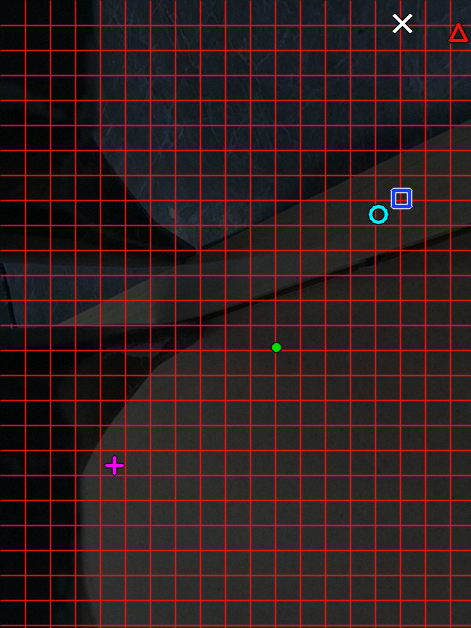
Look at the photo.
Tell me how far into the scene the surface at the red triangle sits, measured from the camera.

0.087 meters.

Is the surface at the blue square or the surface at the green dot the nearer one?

The surface at the blue square.

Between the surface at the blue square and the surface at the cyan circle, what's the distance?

0.006 meters.

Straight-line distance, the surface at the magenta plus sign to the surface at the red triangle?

0.187 meters.

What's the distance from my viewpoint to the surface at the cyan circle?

0.099 meters.

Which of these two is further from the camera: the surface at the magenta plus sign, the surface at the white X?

The surface at the magenta plus sign.

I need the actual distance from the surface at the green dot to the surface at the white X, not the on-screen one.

0.078 meters.

